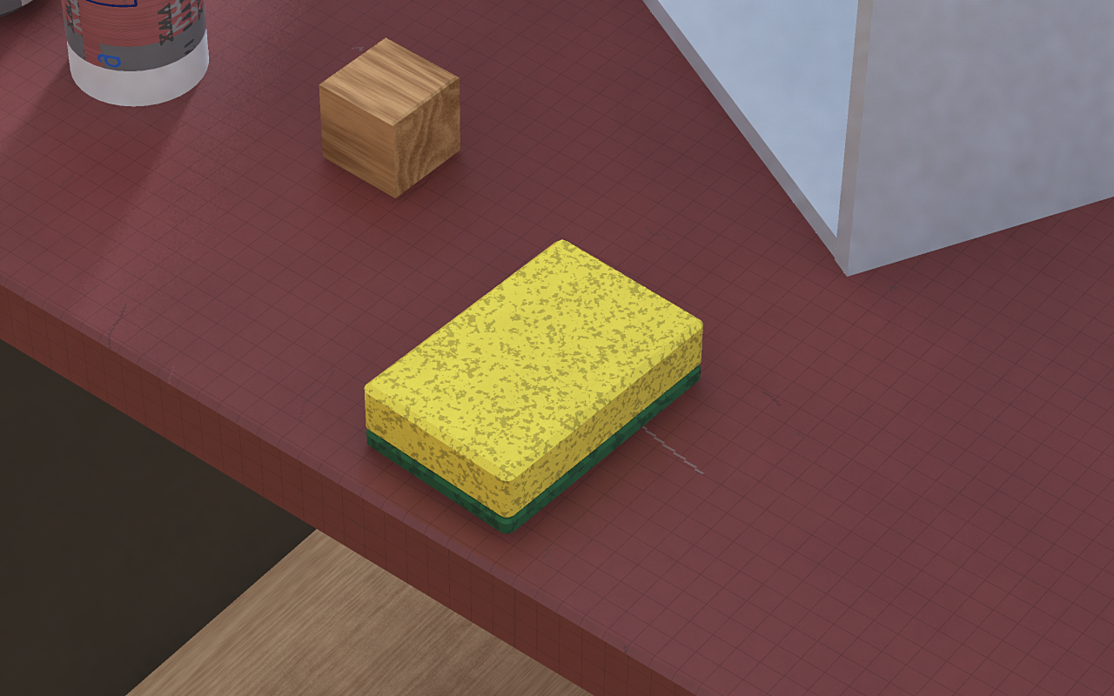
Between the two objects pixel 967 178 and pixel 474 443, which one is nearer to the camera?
pixel 474 443

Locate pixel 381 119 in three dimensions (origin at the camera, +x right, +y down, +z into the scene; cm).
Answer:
(-5.6, -7.2, 102.4)

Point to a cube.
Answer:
(390,117)

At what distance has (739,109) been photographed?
106.5 centimetres

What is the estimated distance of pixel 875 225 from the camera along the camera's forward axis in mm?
1008

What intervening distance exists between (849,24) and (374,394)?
249mm

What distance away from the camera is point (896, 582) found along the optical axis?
92.5 cm

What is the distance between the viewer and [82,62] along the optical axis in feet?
3.517

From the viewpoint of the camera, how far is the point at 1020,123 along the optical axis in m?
1.005

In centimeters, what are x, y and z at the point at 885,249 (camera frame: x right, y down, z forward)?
(10.4, -3.1, 101.7)

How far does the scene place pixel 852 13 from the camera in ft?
3.616

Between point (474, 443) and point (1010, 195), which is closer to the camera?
point (474, 443)

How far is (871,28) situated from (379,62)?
6.96 inches

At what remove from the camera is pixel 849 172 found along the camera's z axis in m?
0.994

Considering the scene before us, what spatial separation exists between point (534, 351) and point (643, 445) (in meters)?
0.043

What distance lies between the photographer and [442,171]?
105.3cm

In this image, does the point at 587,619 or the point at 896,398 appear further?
the point at 896,398

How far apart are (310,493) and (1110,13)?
0.934 feet
